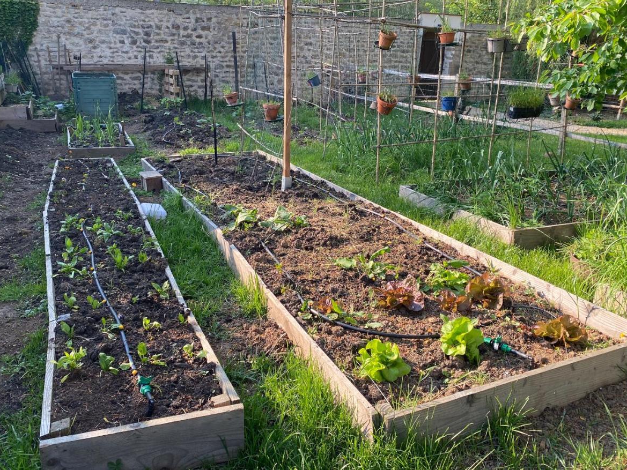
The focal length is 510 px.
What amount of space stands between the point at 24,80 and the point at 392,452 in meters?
11.8

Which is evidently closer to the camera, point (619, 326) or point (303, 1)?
point (619, 326)

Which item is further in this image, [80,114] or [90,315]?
[80,114]

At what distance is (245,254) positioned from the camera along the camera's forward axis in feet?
13.3

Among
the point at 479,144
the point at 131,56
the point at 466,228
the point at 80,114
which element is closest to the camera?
the point at 466,228

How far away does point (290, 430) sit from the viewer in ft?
7.85

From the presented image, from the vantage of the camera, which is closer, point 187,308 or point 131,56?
point 187,308

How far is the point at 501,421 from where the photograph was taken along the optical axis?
242 cm

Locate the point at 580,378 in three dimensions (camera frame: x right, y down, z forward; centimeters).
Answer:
(136, 73, 263)

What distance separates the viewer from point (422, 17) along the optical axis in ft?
47.4

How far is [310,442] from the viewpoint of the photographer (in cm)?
230

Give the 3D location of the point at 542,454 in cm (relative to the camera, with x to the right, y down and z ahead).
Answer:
(102, 98, 231)

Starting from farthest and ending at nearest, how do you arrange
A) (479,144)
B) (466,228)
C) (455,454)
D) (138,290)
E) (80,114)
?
(80,114) → (479,144) → (466,228) → (138,290) → (455,454)

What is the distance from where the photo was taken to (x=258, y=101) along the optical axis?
12.3 meters

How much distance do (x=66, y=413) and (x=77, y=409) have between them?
0.05m

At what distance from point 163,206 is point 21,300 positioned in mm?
1939

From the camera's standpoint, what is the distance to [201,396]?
245 centimetres

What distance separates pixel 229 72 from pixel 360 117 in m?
5.72

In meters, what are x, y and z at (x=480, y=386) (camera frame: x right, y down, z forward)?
(0.80, 0.72, 2.46)

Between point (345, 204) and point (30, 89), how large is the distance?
901 cm

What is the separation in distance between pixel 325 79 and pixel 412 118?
5.25 meters

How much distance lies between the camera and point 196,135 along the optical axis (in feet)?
29.5

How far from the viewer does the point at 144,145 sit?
27.7 feet
